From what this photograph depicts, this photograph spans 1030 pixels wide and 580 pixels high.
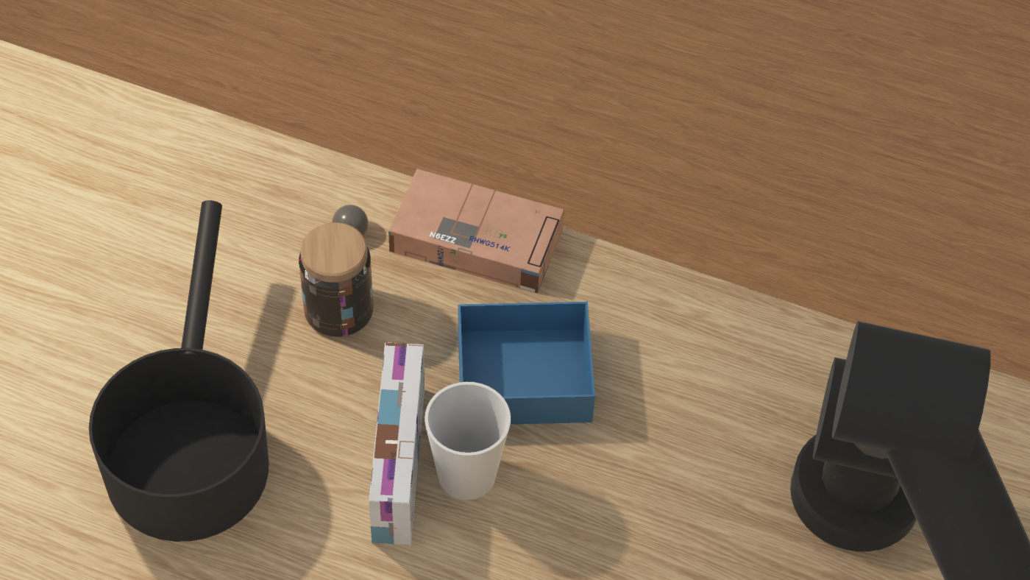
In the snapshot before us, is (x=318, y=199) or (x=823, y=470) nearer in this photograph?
(x=823, y=470)

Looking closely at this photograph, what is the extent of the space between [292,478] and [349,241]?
0.814 feet

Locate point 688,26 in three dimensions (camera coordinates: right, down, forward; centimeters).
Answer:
(28.8, -43.7, 330.3)

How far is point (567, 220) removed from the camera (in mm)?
3065

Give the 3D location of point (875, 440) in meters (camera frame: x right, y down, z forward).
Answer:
(0.294, 0.123, 1.620)

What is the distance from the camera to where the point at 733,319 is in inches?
84.22

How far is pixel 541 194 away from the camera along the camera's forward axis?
3092mm

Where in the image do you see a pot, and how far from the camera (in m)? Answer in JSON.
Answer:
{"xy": [183, 426], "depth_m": 2.040}

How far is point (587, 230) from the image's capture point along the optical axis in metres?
3.055

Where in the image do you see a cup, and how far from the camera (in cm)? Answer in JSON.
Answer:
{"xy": [467, 430], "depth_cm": 200.8}

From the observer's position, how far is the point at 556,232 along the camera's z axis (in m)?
2.161

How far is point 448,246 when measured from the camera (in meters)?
2.137

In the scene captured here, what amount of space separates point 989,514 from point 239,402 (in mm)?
785

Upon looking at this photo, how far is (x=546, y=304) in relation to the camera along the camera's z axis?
208.2 centimetres

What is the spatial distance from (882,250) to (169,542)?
4.737ft

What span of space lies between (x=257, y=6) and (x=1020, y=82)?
126.5 cm

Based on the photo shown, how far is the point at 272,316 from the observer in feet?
6.973

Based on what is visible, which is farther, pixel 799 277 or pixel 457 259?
pixel 799 277

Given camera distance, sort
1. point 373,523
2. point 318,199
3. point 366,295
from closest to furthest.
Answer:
point 373,523
point 366,295
point 318,199
